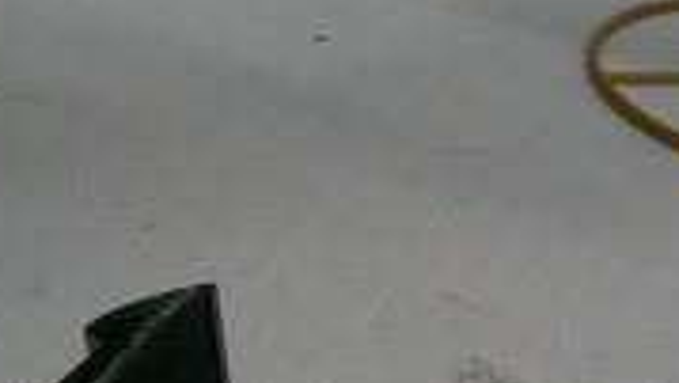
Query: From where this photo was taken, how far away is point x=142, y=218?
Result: 240 millimetres
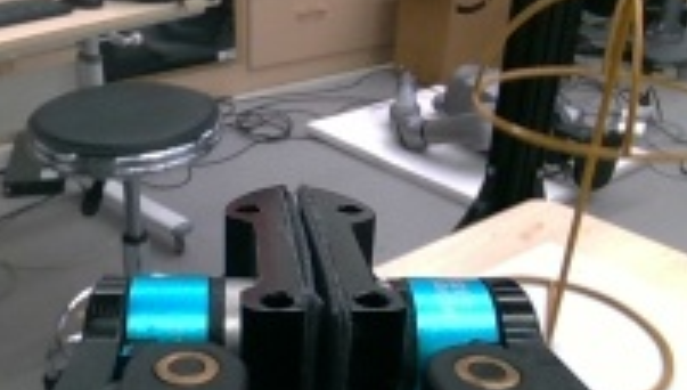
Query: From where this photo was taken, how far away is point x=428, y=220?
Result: 2082 millimetres
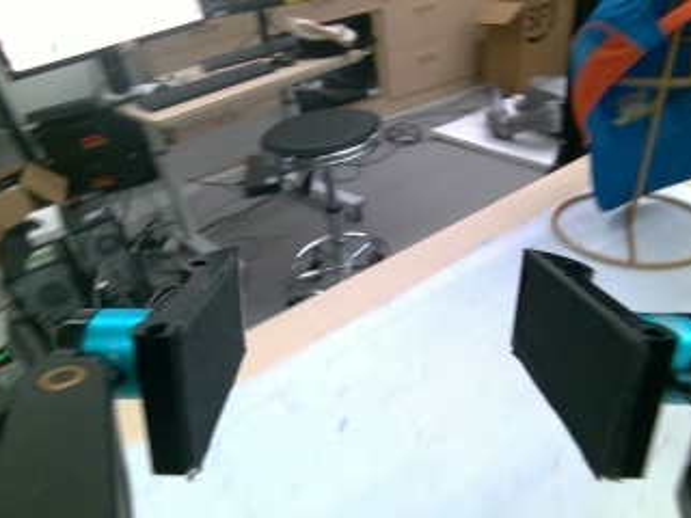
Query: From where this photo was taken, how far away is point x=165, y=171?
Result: 1699 millimetres
